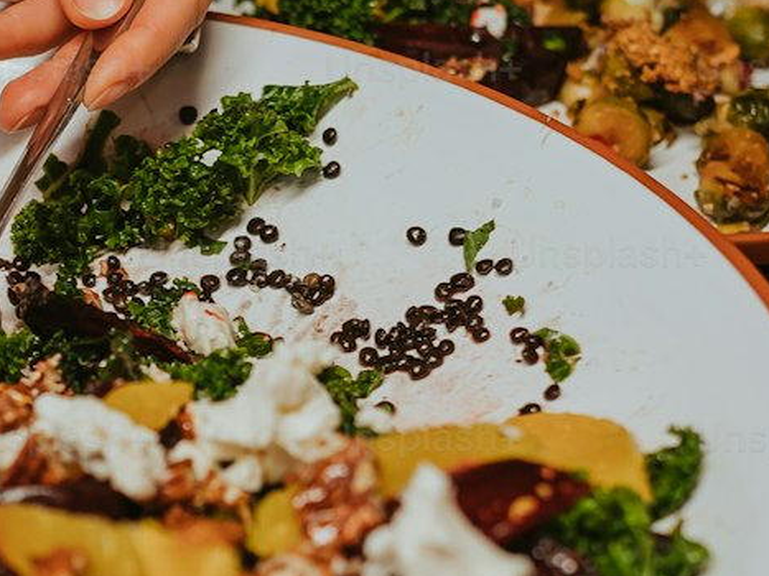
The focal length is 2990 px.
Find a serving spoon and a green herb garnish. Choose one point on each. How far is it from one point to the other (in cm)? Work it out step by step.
Serving spoon: at (41, 140), depth: about 86.4 cm
Green herb garnish: at (172, 176), depth: about 88.2 cm
Difference in the image plane: about 4.0 cm
Depth difference = 88.2 - 86.4 = 1.8 cm
Distance = sqrt(difference in the image plane^2 + depth difference^2) = sqrt(4.0^2 + 1.8^2) = 4.4 cm
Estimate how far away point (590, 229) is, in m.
0.827
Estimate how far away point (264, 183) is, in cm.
88.6
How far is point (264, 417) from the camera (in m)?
0.757
